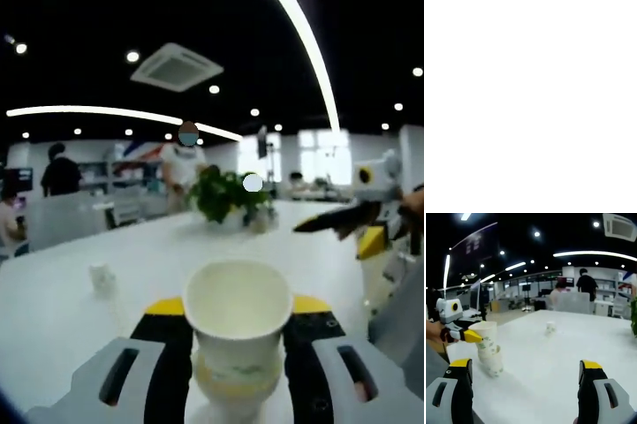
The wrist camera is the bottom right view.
Measured from the camera, the white desk near (564, 345) is 0.43 meters away.
Between pixel (513, 307) and pixel (504, 363), the nearer to the camera turns out to be pixel (504, 363).
Of pixel (481, 324) and pixel (519, 293), the one in front from the camera's view is pixel (481, 324).
Of pixel (545, 297) and pixel (493, 285), the camera is closer to pixel (545, 297).
